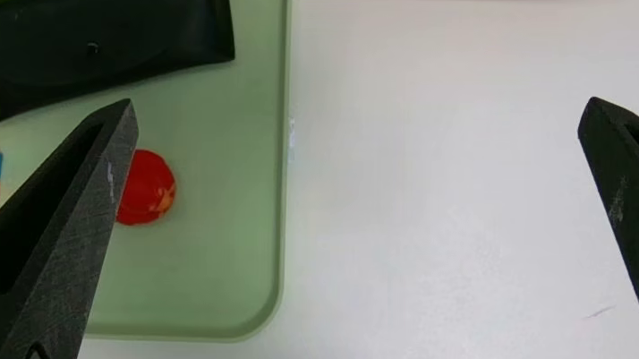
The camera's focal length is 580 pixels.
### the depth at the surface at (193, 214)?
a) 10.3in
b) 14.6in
b

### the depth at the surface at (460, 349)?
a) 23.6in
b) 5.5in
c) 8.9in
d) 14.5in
d

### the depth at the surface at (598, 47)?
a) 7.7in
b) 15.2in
b

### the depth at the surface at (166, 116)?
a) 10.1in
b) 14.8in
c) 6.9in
b

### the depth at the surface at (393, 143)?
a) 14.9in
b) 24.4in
a

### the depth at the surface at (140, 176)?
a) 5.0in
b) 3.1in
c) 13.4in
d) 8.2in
c

